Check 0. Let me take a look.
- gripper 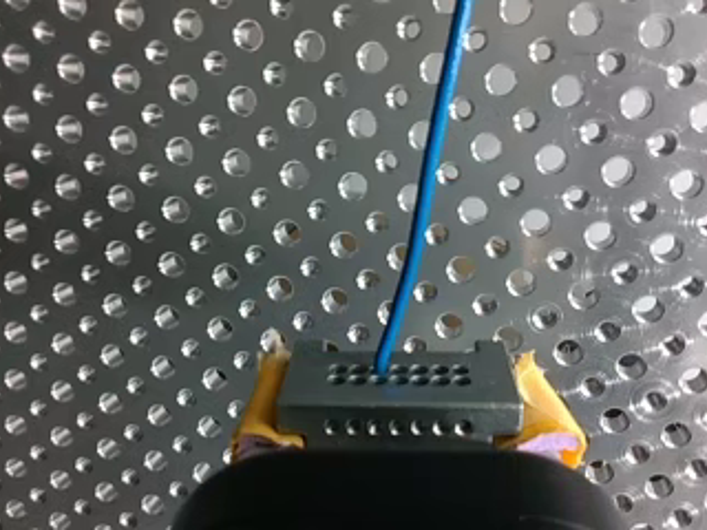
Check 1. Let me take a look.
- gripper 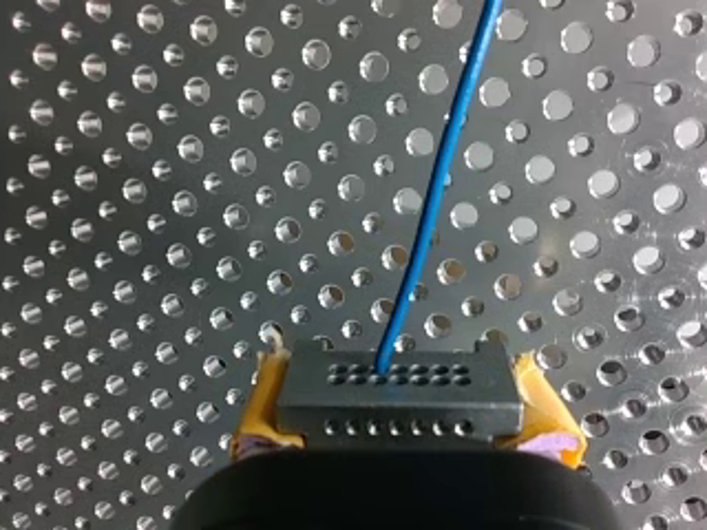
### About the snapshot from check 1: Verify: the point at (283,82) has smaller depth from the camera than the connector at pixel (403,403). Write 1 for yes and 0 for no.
0

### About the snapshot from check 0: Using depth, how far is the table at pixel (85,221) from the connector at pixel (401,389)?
The distance of the table at pixel (85,221) from the connector at pixel (401,389) is about 167 millimeters.

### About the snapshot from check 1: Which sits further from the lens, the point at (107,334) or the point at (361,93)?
Comparing the point at (107,334) and the point at (361,93), the more distant object is the point at (107,334).

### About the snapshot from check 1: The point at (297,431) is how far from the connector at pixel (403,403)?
The actual distance between the connector at pixel (403,403) and the point at (297,431) is close to 22 millimeters.

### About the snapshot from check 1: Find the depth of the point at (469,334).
The distance between the lens and the point at (469,334) is 231 millimeters.

